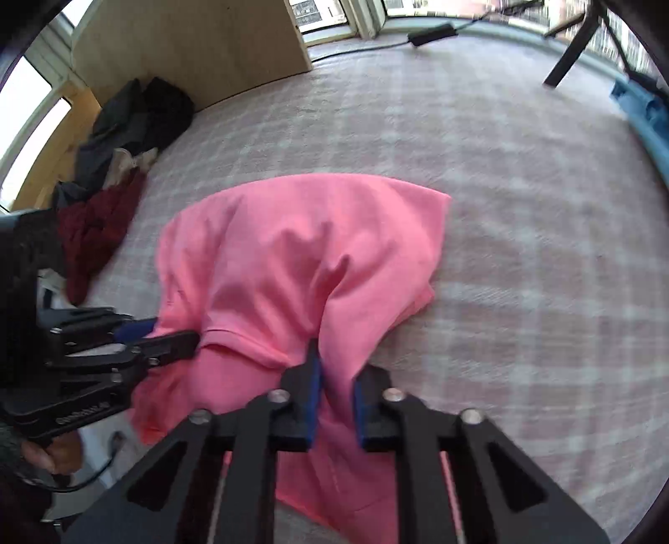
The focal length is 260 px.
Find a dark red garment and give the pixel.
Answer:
(95,239)

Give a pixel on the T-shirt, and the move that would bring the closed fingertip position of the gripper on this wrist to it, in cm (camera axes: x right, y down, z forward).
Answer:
[301, 242], offset (-1.5, -5.3, -1.9)

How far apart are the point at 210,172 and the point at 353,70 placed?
0.540ft

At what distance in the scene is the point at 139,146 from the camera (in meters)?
0.28

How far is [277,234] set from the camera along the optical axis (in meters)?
0.11

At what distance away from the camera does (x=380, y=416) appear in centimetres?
7.1

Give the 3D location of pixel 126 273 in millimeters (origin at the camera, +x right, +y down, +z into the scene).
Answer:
(-217, -7, 204)

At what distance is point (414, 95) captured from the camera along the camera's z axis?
0.14m

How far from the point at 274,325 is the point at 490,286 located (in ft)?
0.31

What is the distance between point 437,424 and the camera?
0.219ft

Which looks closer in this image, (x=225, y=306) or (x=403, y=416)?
(x=403, y=416)

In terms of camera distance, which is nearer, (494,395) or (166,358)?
(494,395)

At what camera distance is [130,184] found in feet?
0.86

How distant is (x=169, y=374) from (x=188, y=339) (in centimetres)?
2.6

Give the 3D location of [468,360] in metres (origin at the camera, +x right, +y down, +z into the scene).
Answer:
(0.053, 0.032, 0.089)

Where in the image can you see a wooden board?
[188, 47]

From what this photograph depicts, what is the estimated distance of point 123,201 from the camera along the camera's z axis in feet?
0.82

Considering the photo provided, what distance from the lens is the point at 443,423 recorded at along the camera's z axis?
6.7cm

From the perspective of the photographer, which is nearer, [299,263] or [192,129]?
[299,263]
